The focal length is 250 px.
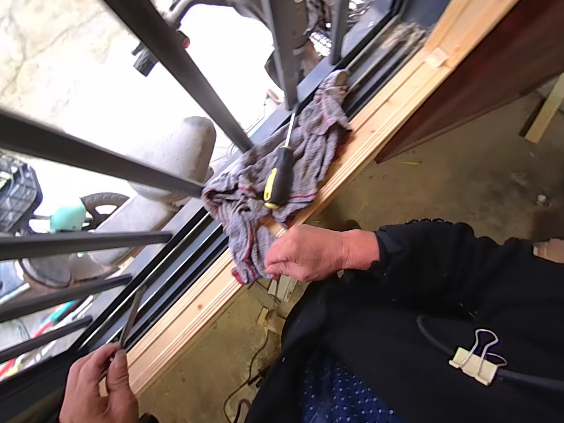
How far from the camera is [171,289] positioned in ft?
1.568

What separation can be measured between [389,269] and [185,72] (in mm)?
323

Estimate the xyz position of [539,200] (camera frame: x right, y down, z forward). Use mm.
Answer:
(1371, -58, 1340)

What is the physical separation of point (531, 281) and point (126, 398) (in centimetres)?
48.9

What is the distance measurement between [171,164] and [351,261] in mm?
584

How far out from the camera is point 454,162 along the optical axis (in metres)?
1.379

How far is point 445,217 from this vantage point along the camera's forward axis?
4.547ft

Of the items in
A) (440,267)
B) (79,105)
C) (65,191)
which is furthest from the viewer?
(79,105)

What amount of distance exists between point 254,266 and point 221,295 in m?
0.097

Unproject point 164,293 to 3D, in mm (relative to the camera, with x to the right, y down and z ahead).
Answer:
(-225, 156, 480)

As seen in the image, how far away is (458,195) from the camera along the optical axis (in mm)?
1377

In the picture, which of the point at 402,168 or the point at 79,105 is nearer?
the point at 402,168

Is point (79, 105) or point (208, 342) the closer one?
point (208, 342)

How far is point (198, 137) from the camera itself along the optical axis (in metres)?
0.720

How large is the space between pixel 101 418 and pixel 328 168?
0.448m

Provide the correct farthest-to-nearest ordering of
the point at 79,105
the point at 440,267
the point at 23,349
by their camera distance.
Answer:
the point at 79,105, the point at 23,349, the point at 440,267

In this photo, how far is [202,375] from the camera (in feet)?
4.769

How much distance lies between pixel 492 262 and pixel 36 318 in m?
2.303

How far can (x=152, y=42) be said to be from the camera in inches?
7.51

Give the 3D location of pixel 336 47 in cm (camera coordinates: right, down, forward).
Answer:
(9.1, -27.4, 42.0)

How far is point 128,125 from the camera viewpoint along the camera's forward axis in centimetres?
219.5

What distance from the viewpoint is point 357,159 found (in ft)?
1.463
